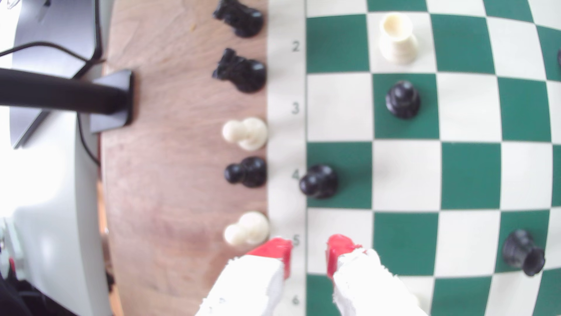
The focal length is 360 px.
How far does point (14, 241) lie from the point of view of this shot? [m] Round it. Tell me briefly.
0.34 m or so.
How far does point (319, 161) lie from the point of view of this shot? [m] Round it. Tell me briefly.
0.20 m or so.
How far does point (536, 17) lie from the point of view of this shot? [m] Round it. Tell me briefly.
0.15 m or so.
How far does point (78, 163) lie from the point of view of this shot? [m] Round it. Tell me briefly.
0.28 m or so.
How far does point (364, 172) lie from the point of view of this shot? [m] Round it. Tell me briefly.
0.19 m or so.
